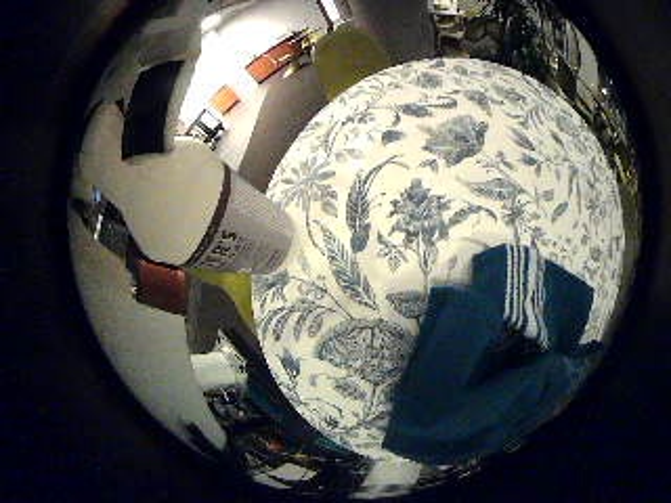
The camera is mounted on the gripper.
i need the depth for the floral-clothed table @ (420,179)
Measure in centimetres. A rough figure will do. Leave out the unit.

19

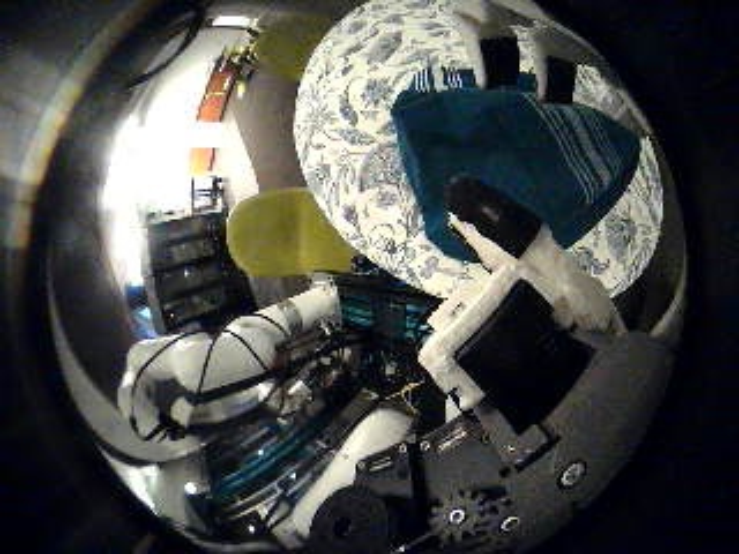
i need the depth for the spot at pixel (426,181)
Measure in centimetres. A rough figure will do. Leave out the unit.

21

